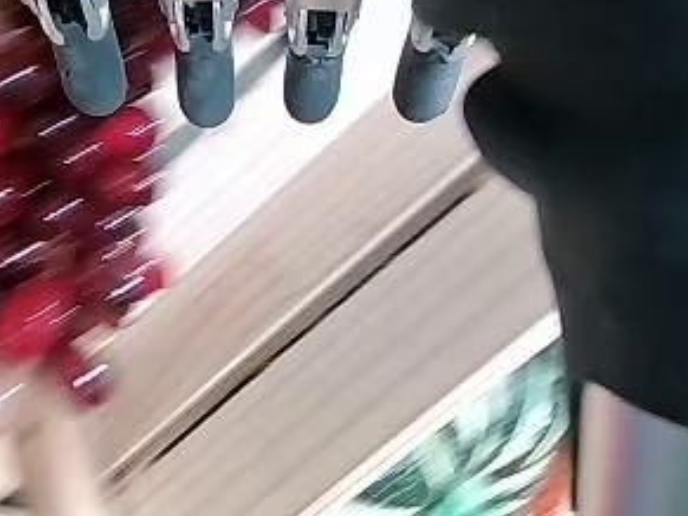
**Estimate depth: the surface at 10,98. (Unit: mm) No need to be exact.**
210 mm.

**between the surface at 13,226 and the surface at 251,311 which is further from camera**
The surface at 251,311.

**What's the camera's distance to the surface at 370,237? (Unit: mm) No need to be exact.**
318 mm.

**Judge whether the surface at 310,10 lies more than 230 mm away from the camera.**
No.

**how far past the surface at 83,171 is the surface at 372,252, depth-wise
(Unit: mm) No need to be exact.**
90 mm.

